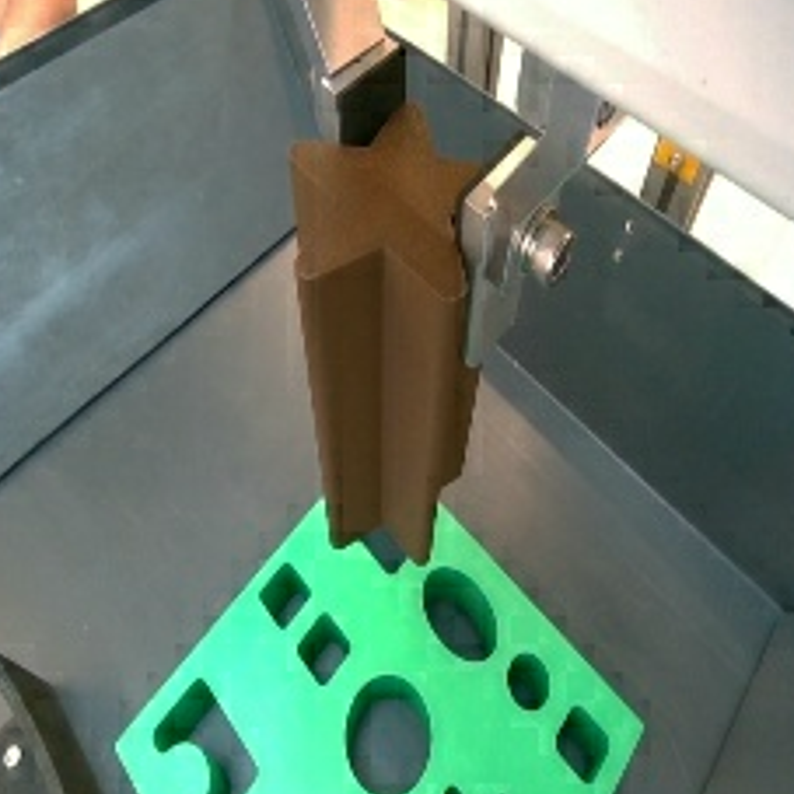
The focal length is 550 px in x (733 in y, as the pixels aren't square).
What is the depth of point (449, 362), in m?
0.119
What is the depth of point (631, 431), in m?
0.442
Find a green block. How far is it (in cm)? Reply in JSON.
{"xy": [519, 722], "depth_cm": 33.2}
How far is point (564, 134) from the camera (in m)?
0.099
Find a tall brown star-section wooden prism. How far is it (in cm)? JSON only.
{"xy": [383, 281], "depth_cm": 11.9}
